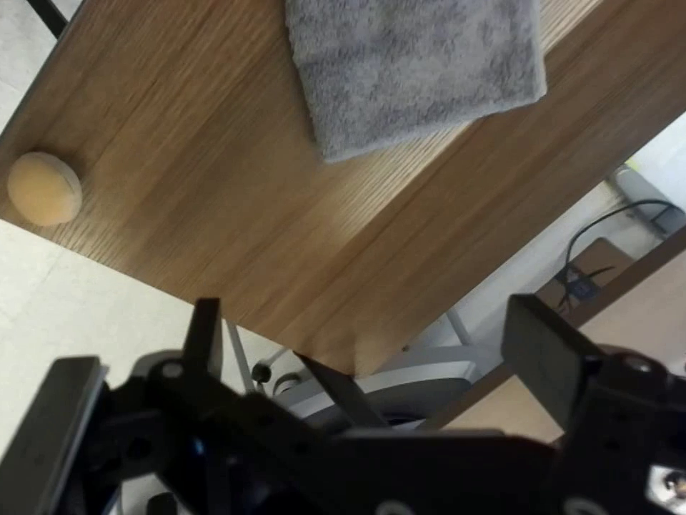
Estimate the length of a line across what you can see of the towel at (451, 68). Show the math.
Physical size ≈ 16.3 cm
Edge pixels: (301, 82), (543, 60)
Size in the image = √((543 − 301)² + (82 − 60)²) = 243 px
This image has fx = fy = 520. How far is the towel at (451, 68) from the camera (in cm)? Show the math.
Depth = focal length × physical size ÷ size in the image = 520 × 16.3 ÷ 243 = 34.9 cm
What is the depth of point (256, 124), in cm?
38.6
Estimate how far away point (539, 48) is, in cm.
35.3
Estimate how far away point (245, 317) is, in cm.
50.5
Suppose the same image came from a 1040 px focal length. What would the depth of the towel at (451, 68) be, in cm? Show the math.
Depth = focal length × physical size ÷ size in the image = 1040 × 16.3 ÷ 243 = 69.8 cm
